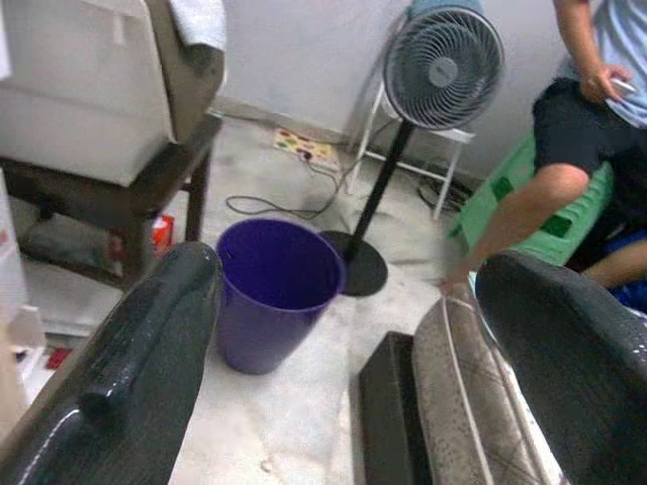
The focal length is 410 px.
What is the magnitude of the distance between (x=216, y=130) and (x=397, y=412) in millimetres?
705

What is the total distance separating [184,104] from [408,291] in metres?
0.989

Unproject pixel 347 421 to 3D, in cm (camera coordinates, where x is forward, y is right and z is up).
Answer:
(94.7, 5.4, -41.5)

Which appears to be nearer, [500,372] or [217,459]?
[500,372]

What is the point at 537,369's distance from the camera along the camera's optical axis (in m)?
0.080

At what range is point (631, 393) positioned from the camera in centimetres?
6.1

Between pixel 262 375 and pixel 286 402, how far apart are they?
0.085m

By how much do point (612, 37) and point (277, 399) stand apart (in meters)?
1.342

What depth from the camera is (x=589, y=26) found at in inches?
45.53

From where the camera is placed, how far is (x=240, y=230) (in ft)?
2.891

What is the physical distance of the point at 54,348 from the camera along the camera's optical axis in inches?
32.45

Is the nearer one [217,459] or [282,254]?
[217,459]

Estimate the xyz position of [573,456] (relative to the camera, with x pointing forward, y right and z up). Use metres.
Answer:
(0.071, 0.044, -0.037)

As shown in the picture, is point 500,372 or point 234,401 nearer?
point 500,372

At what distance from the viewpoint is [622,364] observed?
0.061 m

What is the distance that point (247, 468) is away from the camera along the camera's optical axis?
80.5 cm

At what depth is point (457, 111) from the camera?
91.6 cm

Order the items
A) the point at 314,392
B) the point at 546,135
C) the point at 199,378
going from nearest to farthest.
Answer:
the point at 199,378 → the point at 314,392 → the point at 546,135

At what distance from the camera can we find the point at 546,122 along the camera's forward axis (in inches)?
46.14

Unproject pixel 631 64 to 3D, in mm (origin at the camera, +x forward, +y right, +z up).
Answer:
(1140, 861, 500)

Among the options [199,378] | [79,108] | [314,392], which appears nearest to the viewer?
[199,378]

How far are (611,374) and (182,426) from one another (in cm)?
7.4

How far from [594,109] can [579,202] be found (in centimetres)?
31.4
